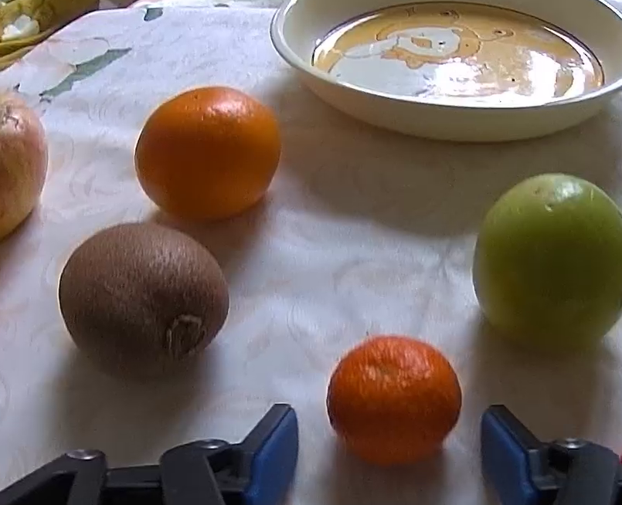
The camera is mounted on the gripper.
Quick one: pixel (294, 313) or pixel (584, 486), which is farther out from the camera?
Pixel (294, 313).

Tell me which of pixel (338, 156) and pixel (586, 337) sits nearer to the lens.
Pixel (586, 337).

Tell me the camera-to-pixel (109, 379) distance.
Approx. 184 mm.

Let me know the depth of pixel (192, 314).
Approx. 166 mm.

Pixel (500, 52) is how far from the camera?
Approx. 297 mm.

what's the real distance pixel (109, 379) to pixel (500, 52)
Approx. 258 mm.

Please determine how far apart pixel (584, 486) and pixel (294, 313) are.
Approx. 129 mm.

